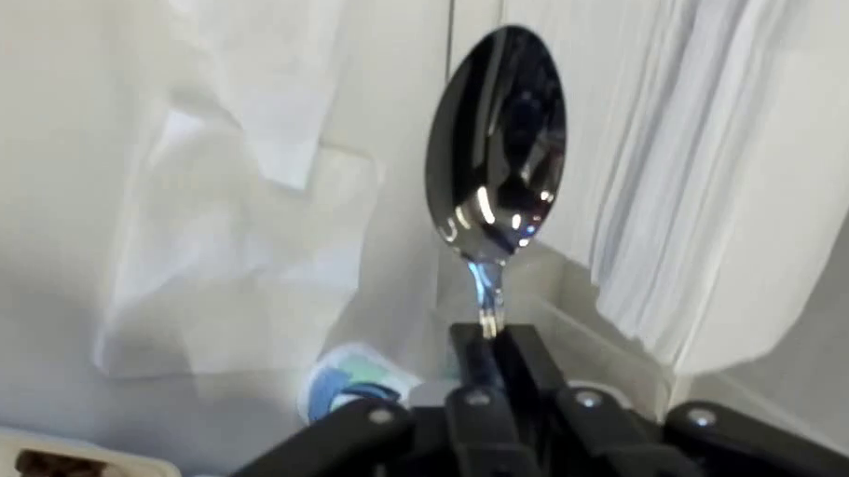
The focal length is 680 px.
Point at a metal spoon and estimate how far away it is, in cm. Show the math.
Location: (497, 136)
Opposite edges: (426, 163), (555, 195)
Apparent size = √((555 − 426)² + (195 − 163)²) = 133 px
Physical size ≈ 3.3 cm
Depth = focal length × physical size ÷ apparent size = 680 × 3.3 ÷ 133 = 16.9 cm
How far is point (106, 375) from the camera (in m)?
0.307
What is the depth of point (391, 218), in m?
0.373
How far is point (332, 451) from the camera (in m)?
0.109
